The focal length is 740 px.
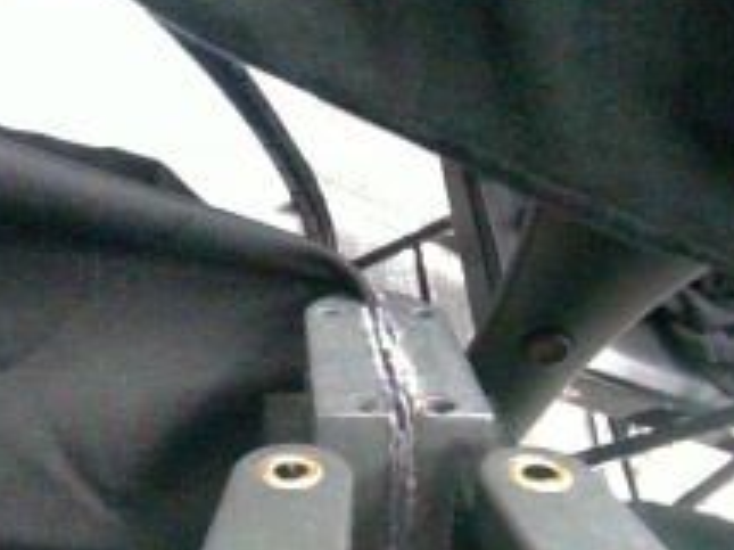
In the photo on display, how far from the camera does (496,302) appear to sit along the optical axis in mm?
422

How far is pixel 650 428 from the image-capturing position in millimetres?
823

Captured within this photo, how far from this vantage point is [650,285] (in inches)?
15.40

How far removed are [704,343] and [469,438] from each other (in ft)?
2.44

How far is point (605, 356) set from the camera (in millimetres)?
738

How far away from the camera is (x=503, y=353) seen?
426 millimetres

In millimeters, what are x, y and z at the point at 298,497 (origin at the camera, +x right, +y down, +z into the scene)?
(-7, 21, 69)

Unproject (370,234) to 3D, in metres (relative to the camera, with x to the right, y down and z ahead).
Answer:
(0.003, -0.071, 1.315)

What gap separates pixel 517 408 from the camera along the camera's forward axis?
445 millimetres

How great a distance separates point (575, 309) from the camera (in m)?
0.40

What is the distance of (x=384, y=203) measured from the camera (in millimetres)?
1386

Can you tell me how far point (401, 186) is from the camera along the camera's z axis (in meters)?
1.44

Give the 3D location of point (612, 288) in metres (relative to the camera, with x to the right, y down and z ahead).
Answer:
(0.125, 0.007, 0.391)
